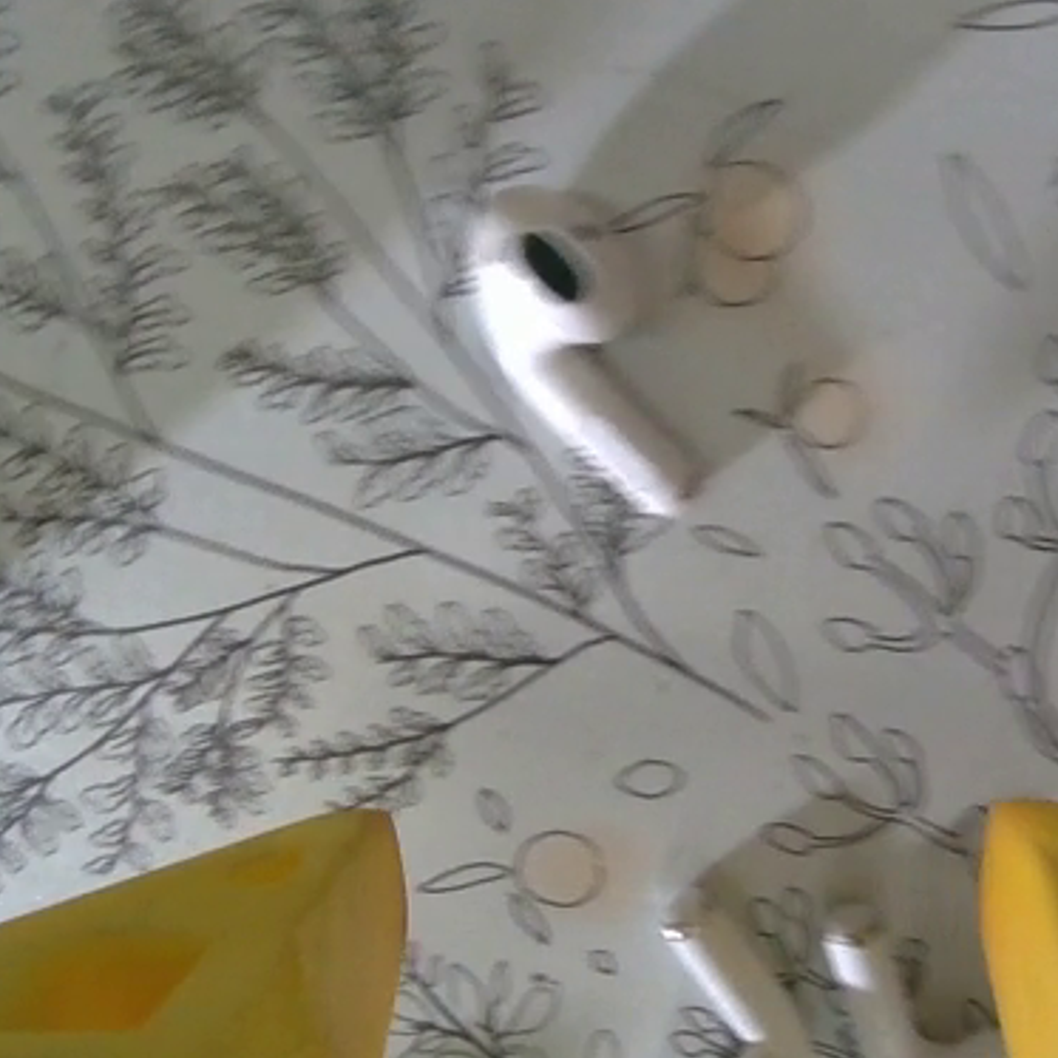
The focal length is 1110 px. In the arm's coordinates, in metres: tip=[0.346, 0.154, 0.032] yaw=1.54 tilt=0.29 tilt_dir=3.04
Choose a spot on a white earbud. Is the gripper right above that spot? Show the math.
White earbud: at (563, 285)
Spot straight below the gripper: (687, 758)
Error right in the image ≈ -0.010 m
Error up in the image ≈ 0.049 m
Image right, in the arm's axes = (cos(yaw), sin(yaw)) = (cos(1.54), sin(1.54)) = (0.031, 1.000)
Image up, in the arm's axes = (-sin(yaw), cos(yaw)) = (-1.000, 0.031)
Move = error right * image right + error up * image up = -0.010 * (0.031, 1.000) + 0.049 * (-1.000, 0.031) = (-0.049, -0.008) m
New position = tip + move = (0.346, 0.154) + (-0.049, -0.008) = (0.297, 0.146) m
Distance to move = sqrt((-0.049)^2 + (-0.008)^2) = 0.050 m
Lined up (within 0.02 m)? 0.050 >= 0.02, so no
